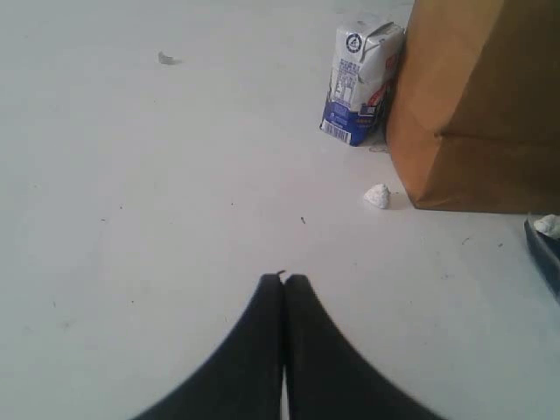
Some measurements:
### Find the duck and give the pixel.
Not in this picture

